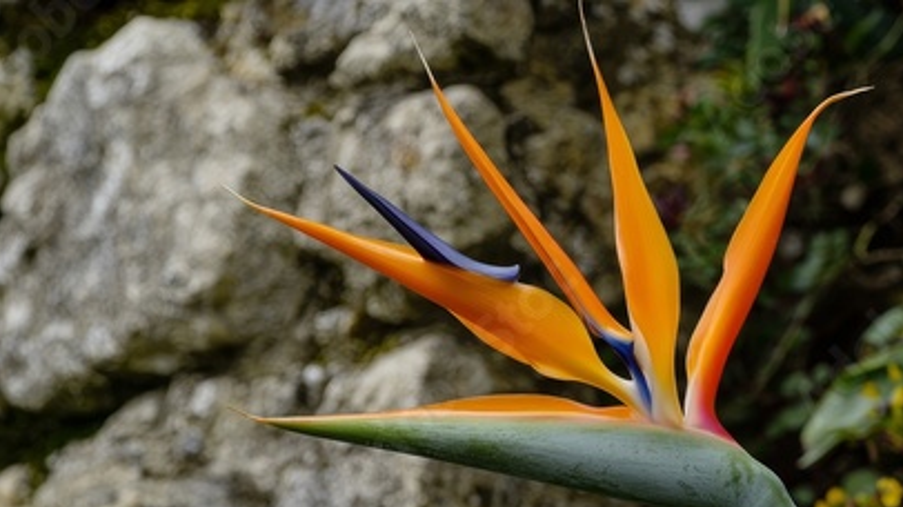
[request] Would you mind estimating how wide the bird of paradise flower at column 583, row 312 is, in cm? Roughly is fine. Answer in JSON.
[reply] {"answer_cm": 15}
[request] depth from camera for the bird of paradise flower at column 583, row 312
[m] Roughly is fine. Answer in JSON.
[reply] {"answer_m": 0.67}
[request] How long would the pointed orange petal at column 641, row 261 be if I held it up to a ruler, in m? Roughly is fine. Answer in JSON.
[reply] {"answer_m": 0.12}
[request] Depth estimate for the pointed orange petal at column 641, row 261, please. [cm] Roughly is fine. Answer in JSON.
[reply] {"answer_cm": 66}
